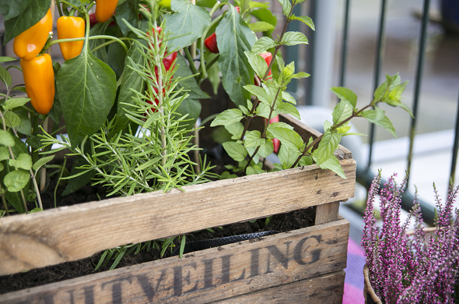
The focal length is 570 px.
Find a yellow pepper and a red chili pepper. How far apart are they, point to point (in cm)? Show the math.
Yellow pepper: at (39, 82), depth: about 56.3 cm
Red chili pepper: at (168, 68), depth: about 61.2 cm
Offset in the image plane: about 12.4 cm
Depth offset = 61.2 - 56.3 = 4.9 cm
Straight-line distance = sqrt(offset in the image plane^2 + depth offset^2) = sqrt(12.4^2 + 4.9^2) = 13.3 cm
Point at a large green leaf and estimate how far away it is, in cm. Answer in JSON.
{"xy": [235, 55], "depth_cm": 63.7}
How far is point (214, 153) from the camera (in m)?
0.815
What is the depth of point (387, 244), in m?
0.598
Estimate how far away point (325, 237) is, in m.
0.617
